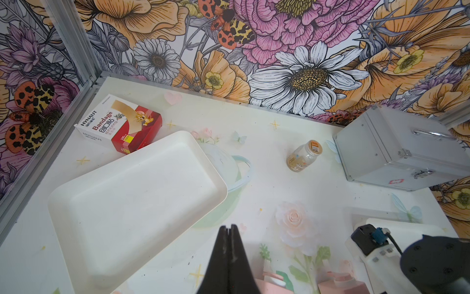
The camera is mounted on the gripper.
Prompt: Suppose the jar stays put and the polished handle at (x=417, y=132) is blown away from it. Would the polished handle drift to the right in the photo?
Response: yes

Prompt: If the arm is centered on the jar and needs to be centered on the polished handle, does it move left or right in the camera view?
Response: right

